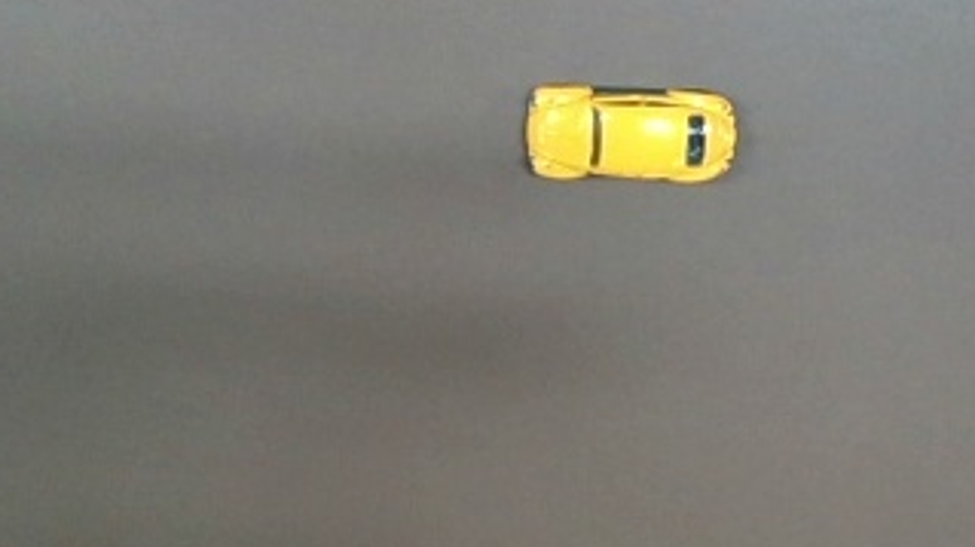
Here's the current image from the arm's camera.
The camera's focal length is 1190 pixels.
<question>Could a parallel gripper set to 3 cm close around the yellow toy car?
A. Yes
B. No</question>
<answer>B</answer>
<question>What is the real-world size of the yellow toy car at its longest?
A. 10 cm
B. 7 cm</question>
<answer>A</answer>
